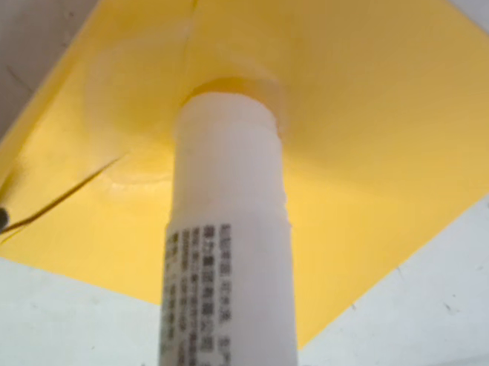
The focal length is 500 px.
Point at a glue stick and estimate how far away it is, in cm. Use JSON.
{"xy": [224, 205], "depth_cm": 9.2}
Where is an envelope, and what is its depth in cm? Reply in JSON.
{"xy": [382, 84], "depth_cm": 11.2}
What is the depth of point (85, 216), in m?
0.128
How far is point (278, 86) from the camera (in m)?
0.110
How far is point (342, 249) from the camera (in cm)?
14.6
